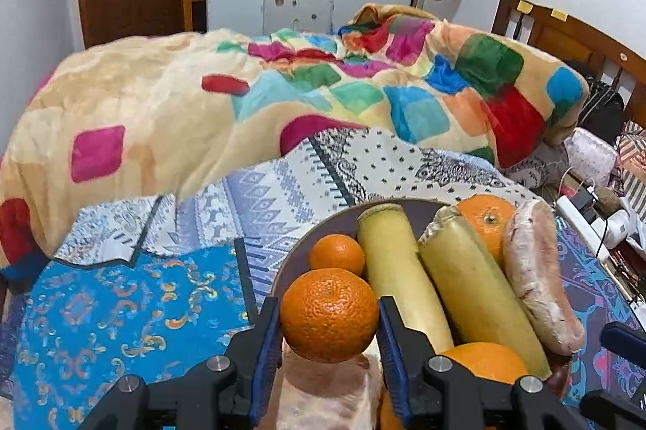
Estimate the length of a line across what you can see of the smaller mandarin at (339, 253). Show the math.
Physical span ≈ 3.1 cm
Edge pixels: (311, 250), (365, 257)
Span in the image = sqrt((365 - 311)^2 + (257 - 250)^2) = 54 px
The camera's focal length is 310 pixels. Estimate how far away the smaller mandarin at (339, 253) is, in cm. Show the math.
Distance = focal length * physical span / span in the image = 310 * 3.1 / 54 = 17.8 cm
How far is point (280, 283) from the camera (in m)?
0.18
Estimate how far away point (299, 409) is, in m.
0.11
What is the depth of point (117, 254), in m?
0.24
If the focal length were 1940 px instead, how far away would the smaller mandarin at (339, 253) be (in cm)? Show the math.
Distance = focal length * physical span / span in the image = 1940 * 3.1 / 54 = 111.4 cm
